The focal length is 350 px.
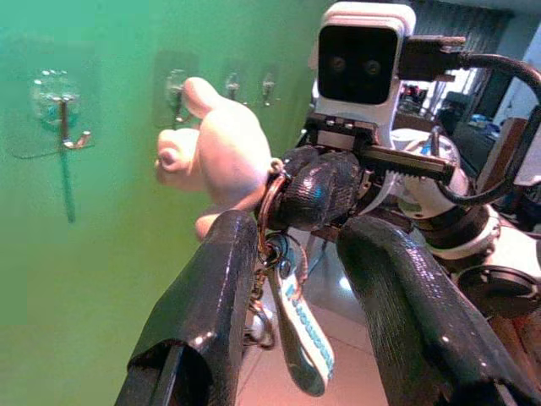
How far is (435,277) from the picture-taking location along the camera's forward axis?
2.73 inches

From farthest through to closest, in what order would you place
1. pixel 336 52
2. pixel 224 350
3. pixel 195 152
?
1. pixel 336 52
2. pixel 195 152
3. pixel 224 350

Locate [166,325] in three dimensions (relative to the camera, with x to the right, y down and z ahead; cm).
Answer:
(-1.9, 2.1, 6.0)

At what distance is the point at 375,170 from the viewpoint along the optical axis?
0.173 metres

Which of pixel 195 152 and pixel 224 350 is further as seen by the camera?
pixel 195 152

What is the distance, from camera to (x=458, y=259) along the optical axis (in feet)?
0.877

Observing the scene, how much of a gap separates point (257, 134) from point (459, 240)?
0.686ft

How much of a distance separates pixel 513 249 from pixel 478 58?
172 mm

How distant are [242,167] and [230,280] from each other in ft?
0.173

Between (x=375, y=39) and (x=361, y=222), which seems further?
(x=375, y=39)

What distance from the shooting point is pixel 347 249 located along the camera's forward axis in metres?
0.095

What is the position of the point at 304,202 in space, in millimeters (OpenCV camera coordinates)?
(10, 0, 114)

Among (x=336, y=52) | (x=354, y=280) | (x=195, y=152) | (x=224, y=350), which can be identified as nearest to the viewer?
(x=224, y=350)

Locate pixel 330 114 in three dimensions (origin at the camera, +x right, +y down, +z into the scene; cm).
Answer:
(3.0, -4.7, 18.2)

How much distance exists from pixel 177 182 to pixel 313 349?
0.249ft

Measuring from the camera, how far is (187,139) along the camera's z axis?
0.409ft

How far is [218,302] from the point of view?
6.4cm

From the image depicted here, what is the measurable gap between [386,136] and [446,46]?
0.156 feet

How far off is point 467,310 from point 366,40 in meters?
0.133

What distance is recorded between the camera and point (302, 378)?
0.378ft

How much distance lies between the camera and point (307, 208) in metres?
0.114

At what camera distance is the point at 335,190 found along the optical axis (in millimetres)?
129

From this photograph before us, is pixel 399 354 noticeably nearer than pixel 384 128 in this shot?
Yes
